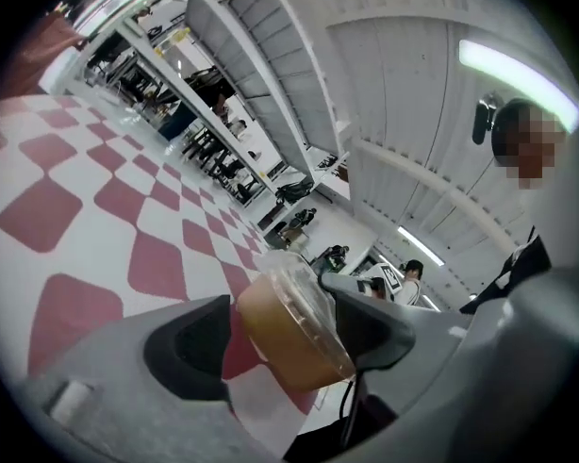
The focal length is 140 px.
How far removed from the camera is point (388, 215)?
3.535m

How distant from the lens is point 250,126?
18.809ft

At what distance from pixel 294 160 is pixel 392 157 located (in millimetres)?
1765

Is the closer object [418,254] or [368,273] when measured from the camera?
[368,273]

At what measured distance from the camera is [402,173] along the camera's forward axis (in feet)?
6.989

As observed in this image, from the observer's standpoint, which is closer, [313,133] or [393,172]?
[313,133]

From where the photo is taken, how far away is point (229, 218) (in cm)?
47.7

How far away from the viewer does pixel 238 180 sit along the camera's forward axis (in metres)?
3.753

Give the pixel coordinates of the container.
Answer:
[292, 322]

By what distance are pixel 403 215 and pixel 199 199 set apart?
13.109ft

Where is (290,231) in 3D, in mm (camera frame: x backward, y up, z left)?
(-5331, 0, -53)

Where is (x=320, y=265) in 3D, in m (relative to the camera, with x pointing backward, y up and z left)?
(-5.068, -1.248, -1.120)

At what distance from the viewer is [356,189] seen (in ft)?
11.393

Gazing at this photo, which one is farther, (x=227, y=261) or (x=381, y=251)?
(x=381, y=251)

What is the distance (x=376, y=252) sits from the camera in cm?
551.1

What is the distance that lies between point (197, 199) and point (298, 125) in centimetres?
189.5

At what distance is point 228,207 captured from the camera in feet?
1.816

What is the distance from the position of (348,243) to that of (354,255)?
17.95 inches
